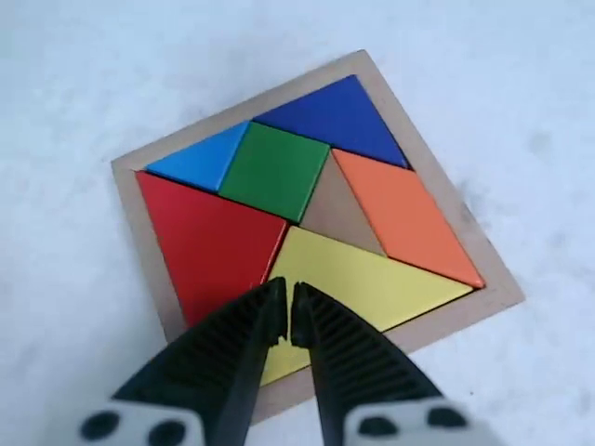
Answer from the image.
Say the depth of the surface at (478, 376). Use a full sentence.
The surface at (478, 376) lies at roughly 15.2 centimetres from the camera.
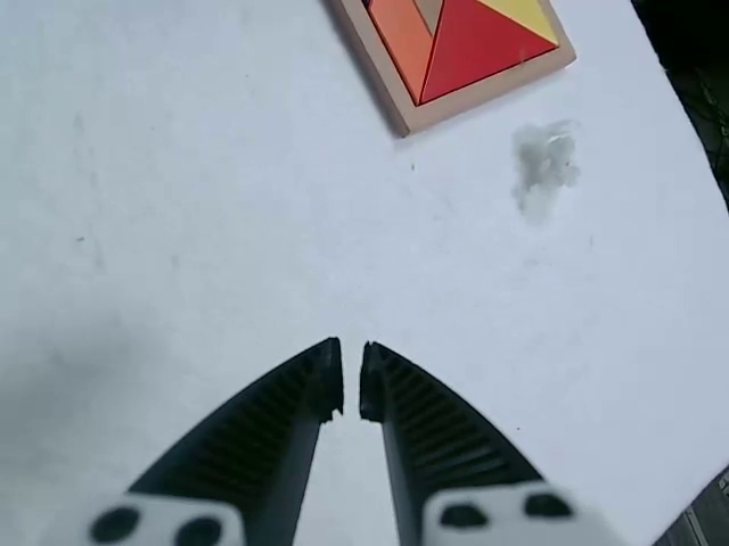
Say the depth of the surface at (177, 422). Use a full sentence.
The surface at (177, 422) lies at roughly 19.2 centimetres from the camera.
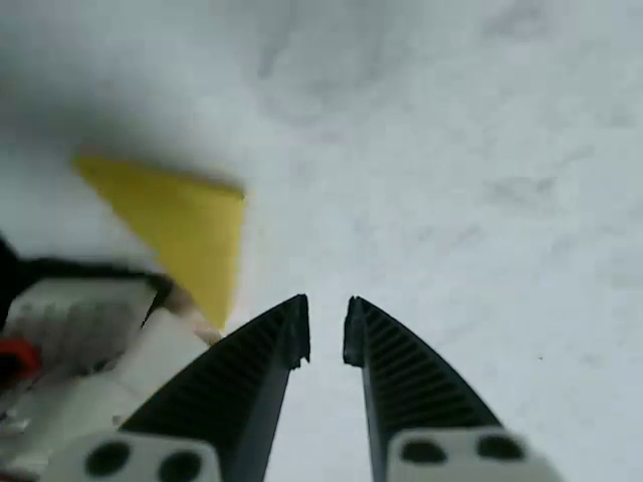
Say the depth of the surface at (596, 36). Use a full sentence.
The surface at (596, 36) lies at roughly 16.3 centimetres from the camera.
